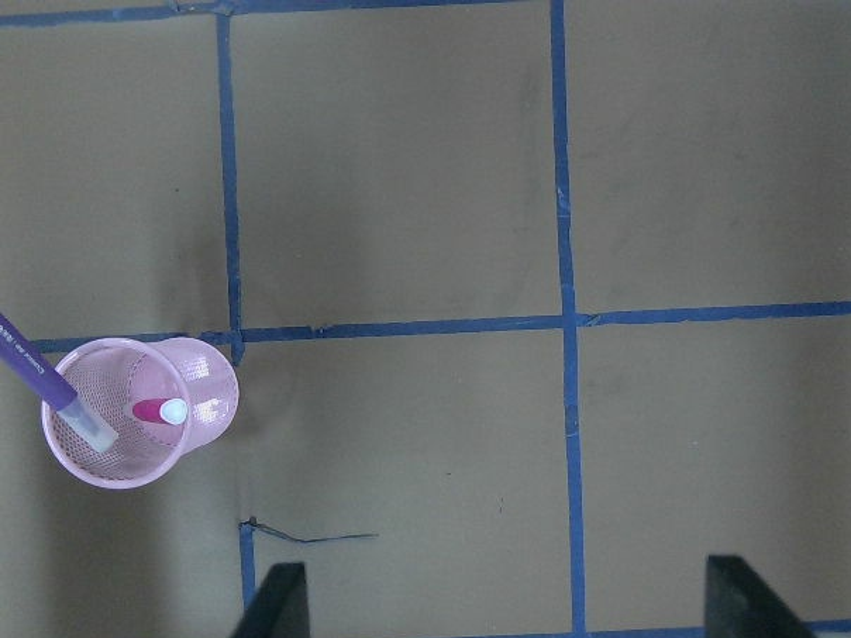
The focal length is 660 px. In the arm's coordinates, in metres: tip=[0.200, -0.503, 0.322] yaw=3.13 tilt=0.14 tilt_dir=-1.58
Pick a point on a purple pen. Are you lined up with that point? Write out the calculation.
Purple pen: pixel (30, 365)
Spot straight below the gripper: (472, 428)
Error right in the picture ≈ -0.222 m
Error up in the picture ≈ 0.054 m
Picture right, in the arm's axes = (cos(yaw), sin(yaw)) = (cos(3.13), sin(3.13)) = (-1.000, 0.012)
Picture up, in the arm's axes = (-sin(yaw), cos(yaw)) = (-0.012, -1.000)
Move = error right × picture right + error up × picture up = -0.222 × (-1.000, 0.012) + 0.054 × (-0.012, -1.000) = (0.221, -0.057) m
Goal = tip + move = (0.200, -0.503) + (0.221, -0.057) = (0.421, -0.560) m
Distance to move = √(0.221² + (-0.057)²) = 0.228 m
Lined up (within 0.02 m)? 0.228 ≥ 0.02, so no
